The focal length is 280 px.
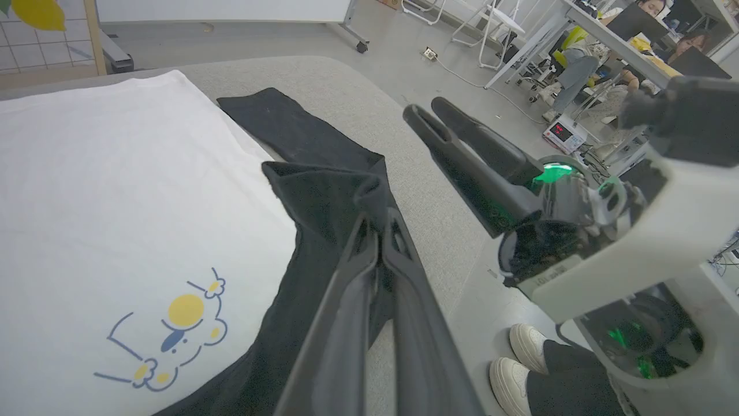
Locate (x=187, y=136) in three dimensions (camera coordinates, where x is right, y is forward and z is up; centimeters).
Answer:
(-19.7, 30.7, 6.8)

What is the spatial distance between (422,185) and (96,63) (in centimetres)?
87.5

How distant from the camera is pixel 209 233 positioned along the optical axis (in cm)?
25.4

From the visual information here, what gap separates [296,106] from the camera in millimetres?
430

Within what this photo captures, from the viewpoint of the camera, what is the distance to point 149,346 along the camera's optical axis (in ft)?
0.624

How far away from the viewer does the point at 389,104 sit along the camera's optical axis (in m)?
0.585

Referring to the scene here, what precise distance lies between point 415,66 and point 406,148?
5.102 feet

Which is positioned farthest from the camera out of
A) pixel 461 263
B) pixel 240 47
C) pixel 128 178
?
pixel 240 47

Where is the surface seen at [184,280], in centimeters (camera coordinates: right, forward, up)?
(-14.7, 22.4, -6.5)

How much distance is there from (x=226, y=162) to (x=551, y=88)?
3125mm

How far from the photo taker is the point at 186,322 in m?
0.208

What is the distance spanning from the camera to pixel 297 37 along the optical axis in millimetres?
1377

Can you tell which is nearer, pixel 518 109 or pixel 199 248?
pixel 199 248

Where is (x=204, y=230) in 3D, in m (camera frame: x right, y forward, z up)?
(-0.147, 0.254, -0.028)

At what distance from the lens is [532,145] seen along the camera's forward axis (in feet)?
6.176

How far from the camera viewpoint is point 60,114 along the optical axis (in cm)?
26.1

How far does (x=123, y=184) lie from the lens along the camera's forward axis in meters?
0.246

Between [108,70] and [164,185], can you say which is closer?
[164,185]

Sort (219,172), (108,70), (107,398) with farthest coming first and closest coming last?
(108,70) → (219,172) → (107,398)

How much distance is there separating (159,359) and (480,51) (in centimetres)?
334.6

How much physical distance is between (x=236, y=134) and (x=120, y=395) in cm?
26.4

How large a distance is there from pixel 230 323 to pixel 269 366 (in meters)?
0.046

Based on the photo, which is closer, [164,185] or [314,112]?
[164,185]
